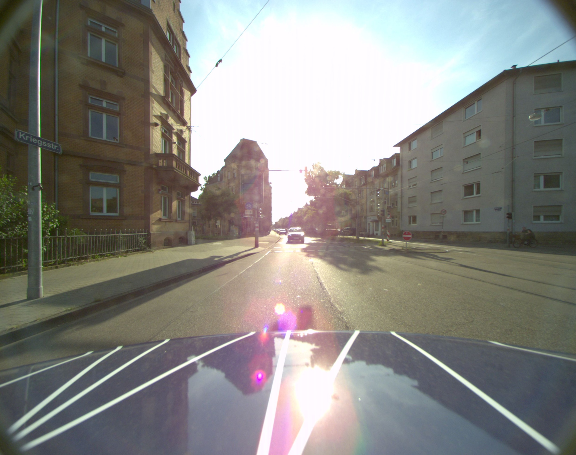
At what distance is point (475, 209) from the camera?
21.3m

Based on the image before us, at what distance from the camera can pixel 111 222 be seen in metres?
10.1

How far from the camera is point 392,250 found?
13192 mm

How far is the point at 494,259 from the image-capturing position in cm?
996

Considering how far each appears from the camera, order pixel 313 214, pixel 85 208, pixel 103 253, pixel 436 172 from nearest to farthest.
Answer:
pixel 103 253 → pixel 85 208 → pixel 436 172 → pixel 313 214

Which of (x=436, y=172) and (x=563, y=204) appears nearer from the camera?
(x=563, y=204)

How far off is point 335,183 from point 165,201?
81.6 ft

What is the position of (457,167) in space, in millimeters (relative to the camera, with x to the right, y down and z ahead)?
(19468, -7212, 23419)

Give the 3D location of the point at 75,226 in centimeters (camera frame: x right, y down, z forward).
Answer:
(-987, -15, 935)

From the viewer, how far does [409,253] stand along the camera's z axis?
11.5 metres

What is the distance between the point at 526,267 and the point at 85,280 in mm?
15180

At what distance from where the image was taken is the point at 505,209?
61.0 ft

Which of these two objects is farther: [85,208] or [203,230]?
[203,230]

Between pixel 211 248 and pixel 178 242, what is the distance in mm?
2402

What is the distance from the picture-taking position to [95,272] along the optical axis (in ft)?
21.7

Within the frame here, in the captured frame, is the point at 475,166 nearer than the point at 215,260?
No

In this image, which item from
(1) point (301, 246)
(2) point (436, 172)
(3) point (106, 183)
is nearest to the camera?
(3) point (106, 183)

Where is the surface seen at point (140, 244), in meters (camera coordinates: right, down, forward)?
(-7.54, 0.73, 10.26)

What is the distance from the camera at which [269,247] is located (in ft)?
53.5

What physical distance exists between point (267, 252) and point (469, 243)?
69.4ft

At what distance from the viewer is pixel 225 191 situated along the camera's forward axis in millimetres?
27688

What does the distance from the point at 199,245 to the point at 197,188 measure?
447 centimetres

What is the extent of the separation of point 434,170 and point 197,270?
103 feet
